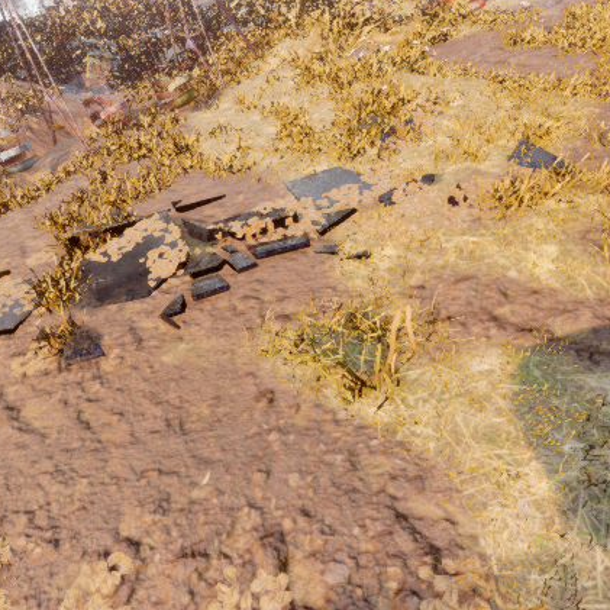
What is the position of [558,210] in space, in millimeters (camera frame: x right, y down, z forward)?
(3973, -1489, 7776)

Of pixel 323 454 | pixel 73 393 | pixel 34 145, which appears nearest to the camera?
pixel 323 454

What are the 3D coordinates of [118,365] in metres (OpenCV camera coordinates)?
(-2.82, 0.91, 6.71)

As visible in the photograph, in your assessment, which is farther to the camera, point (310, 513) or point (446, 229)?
point (446, 229)

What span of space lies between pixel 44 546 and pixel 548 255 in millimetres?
7233

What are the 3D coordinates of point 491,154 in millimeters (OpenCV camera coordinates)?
(3625, -2963, 9545)

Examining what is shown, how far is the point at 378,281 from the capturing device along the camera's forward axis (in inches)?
291

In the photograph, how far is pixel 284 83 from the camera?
1657cm

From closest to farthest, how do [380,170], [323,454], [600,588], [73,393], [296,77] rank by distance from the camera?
[600,588]
[323,454]
[73,393]
[380,170]
[296,77]

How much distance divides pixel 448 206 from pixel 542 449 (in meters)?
4.74

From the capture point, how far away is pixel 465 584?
3.84 meters

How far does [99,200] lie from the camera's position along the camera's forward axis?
434 inches

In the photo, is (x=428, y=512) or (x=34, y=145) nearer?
(x=428, y=512)

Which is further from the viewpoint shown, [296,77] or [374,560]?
[296,77]

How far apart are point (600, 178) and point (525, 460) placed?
577cm

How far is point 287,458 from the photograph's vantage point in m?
4.98

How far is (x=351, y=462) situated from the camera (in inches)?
191

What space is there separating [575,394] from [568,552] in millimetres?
1685

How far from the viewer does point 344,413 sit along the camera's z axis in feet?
18.2

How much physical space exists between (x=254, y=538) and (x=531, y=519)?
244cm

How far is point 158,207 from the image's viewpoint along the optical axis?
1067cm

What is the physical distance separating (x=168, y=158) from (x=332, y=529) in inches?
456

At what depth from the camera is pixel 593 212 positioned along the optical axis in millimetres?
7610
